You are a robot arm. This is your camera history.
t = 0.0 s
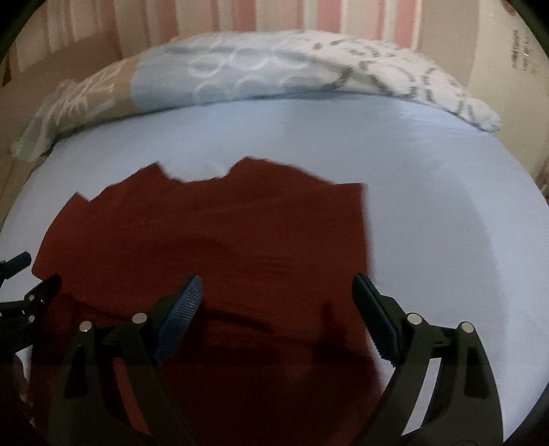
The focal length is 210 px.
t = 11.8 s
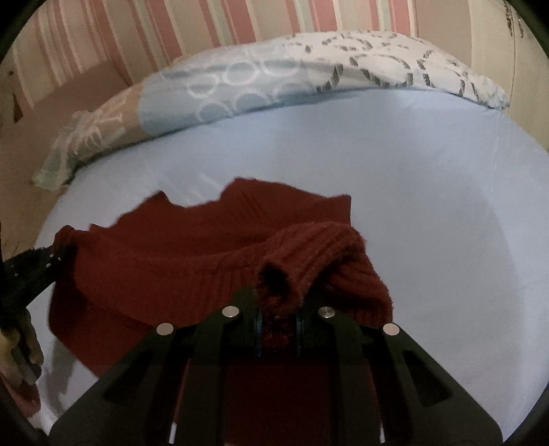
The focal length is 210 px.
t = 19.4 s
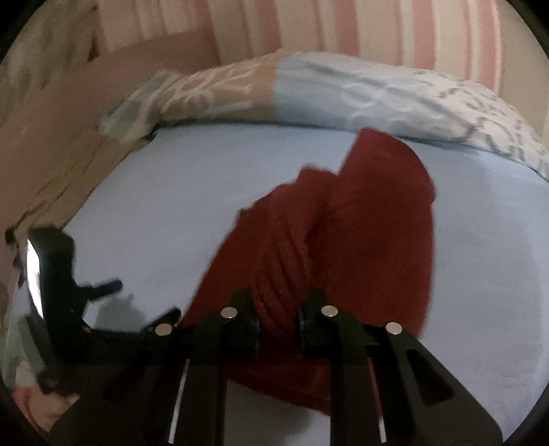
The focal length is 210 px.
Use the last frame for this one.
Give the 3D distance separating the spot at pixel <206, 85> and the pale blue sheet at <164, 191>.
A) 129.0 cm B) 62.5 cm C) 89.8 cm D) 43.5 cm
D
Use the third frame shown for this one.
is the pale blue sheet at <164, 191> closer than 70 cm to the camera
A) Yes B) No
A
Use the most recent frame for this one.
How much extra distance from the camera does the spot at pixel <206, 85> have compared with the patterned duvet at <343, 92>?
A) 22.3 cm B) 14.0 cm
B
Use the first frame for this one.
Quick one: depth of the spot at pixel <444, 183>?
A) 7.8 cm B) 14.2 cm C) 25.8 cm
C
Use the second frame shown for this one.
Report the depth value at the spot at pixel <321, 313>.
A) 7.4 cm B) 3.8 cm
A
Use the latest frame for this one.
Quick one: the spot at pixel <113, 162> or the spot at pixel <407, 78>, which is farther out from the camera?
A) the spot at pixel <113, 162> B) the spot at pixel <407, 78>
A
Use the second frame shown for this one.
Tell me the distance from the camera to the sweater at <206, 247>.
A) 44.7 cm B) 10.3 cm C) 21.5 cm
C
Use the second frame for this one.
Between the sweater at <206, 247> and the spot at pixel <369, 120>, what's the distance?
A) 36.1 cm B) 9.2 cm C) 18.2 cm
A
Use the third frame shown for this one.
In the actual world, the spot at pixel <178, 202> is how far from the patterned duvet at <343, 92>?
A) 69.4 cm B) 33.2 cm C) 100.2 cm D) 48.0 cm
D
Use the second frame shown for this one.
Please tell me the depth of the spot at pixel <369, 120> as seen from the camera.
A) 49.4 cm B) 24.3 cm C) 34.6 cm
C
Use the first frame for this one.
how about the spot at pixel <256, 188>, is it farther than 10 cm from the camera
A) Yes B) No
A
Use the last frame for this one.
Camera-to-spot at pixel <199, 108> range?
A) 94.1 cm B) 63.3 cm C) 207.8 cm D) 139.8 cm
B
